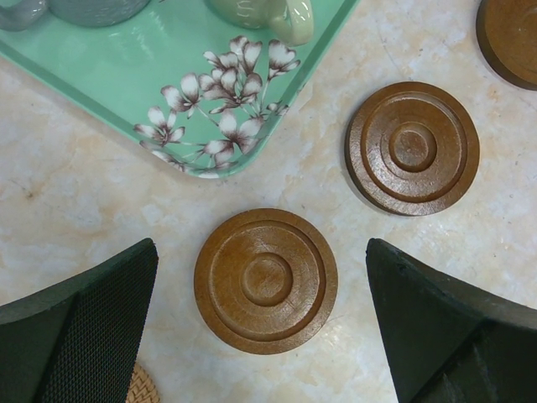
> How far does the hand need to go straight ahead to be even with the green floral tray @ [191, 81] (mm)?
About 177 millimeters
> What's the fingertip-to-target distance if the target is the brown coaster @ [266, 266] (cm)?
About 13.4 centimeters
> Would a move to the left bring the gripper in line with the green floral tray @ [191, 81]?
Yes
